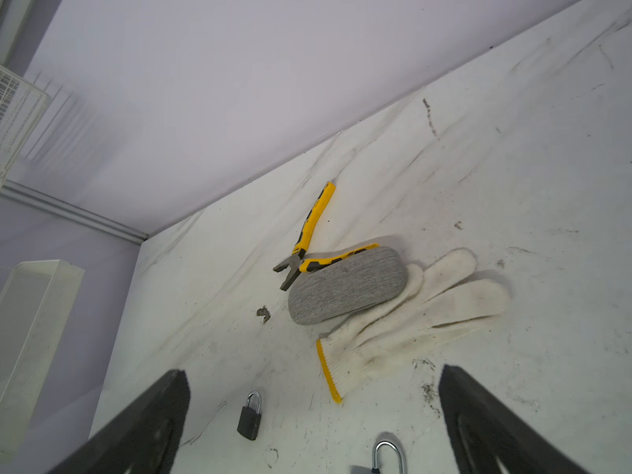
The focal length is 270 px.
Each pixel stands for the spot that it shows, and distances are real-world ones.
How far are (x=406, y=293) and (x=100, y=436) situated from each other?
28.0 cm

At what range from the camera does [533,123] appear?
11.83 inches

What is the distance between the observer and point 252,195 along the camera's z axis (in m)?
0.557

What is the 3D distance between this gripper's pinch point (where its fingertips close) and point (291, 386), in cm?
29.6

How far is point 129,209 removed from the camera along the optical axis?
718 mm

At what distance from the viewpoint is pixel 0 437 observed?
435 mm

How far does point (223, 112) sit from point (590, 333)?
1.743ft

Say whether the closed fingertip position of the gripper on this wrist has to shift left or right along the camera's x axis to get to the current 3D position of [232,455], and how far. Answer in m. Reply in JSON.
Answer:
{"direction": "left", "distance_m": 0.112}

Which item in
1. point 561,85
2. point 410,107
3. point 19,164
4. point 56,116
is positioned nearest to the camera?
point 561,85

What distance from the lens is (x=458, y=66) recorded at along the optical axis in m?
0.392

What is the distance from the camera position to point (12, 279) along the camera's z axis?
1.859ft

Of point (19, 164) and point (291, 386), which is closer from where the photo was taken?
point (291, 386)

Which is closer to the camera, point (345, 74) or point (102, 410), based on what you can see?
point (345, 74)

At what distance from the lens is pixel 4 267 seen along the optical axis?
0.575 m

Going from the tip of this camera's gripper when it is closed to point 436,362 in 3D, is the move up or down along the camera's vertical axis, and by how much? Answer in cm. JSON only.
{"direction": "down", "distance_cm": 7.1}

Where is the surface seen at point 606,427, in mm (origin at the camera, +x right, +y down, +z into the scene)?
(213, 131, 204)

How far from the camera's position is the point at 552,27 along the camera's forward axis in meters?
0.323

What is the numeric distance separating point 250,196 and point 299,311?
0.296 m

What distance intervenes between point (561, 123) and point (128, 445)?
410 mm

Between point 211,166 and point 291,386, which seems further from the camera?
point 211,166

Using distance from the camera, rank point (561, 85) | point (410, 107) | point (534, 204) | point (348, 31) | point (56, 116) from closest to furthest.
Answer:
1. point (534, 204)
2. point (561, 85)
3. point (348, 31)
4. point (410, 107)
5. point (56, 116)

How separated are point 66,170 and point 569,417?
2.892 feet

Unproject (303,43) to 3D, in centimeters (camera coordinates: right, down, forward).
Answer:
(-1.7, -25.4, 36.5)

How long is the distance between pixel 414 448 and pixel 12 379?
0.647 meters

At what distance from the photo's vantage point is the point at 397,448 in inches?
10.56

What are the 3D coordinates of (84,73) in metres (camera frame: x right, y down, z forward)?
(-0.356, -0.235, 0.394)

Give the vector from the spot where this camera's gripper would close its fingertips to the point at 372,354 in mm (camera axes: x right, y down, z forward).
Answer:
(64, 72, 200)
